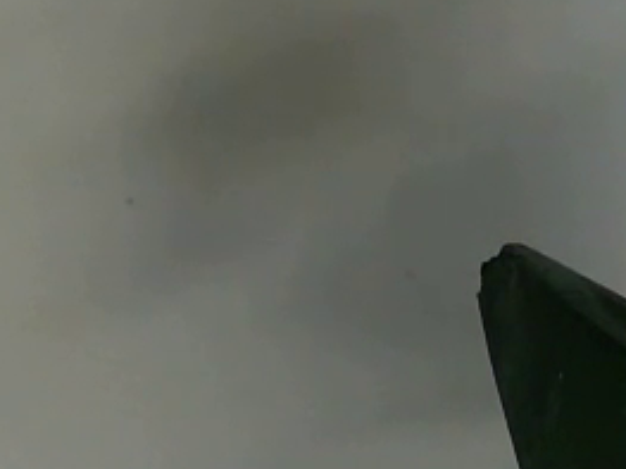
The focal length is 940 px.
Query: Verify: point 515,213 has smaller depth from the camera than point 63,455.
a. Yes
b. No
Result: a
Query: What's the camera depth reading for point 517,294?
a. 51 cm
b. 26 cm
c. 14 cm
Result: c
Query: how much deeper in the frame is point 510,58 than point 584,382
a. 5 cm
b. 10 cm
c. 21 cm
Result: b
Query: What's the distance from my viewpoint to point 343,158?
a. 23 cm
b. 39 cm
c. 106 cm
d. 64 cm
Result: a
